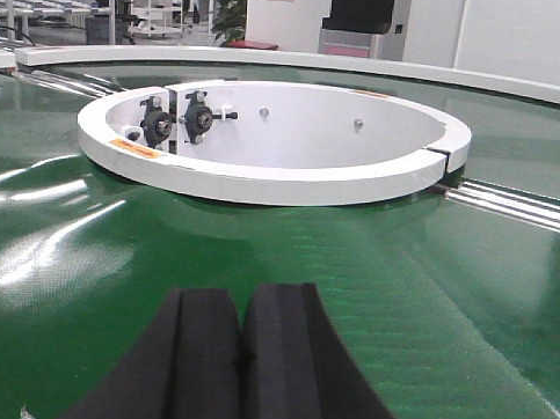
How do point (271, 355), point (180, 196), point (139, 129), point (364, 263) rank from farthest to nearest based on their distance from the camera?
point (139, 129) → point (180, 196) → point (364, 263) → point (271, 355)

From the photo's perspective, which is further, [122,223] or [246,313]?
[122,223]

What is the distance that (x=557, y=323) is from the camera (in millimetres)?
476

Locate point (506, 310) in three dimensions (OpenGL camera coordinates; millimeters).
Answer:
(184, -82, -487)

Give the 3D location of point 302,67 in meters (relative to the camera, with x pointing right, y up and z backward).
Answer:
(0.064, 0.411, -1.635)

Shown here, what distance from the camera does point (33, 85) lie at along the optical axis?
45.18 inches

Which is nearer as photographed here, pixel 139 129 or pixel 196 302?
pixel 196 302

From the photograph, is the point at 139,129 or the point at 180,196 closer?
the point at 180,196

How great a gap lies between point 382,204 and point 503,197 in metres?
0.18

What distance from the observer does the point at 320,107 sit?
115.9 centimetres

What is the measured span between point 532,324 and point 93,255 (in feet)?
1.21

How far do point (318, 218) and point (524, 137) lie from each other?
594 millimetres

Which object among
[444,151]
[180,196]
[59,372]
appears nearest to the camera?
[59,372]

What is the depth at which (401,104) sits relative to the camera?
105.9 centimetres

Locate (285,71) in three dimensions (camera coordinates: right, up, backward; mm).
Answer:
(17, 384, -1563)

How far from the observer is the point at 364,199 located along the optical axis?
66.6cm

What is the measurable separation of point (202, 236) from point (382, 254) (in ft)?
0.57

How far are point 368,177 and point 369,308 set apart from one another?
22.2 centimetres

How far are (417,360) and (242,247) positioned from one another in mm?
200

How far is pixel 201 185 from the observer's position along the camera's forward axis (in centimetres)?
63.2

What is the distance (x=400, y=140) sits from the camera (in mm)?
1053

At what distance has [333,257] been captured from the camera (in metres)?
0.55

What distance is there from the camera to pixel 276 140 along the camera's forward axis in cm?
118.7
